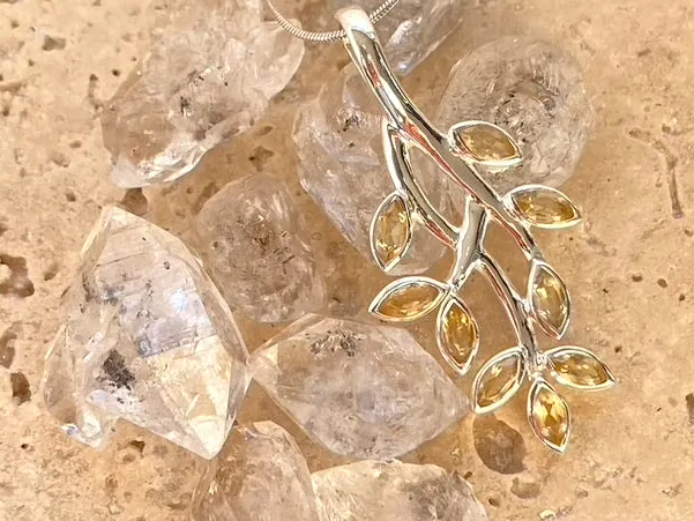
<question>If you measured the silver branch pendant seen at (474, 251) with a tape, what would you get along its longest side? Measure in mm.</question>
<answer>45</answer>
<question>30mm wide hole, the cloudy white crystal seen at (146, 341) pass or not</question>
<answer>yes</answer>
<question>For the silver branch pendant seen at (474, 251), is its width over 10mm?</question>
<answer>yes</answer>
